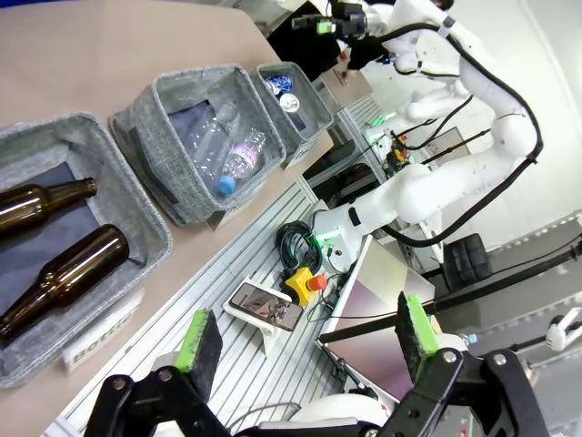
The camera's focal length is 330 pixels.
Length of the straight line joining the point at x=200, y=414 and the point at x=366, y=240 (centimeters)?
112.4 centimeters
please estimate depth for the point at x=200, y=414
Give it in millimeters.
83 millimeters
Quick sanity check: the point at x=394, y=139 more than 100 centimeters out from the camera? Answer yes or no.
yes
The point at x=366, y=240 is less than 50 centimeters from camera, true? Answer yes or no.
no
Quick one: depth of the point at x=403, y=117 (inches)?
75.9 inches
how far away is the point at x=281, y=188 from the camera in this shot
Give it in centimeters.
77.5 centimeters
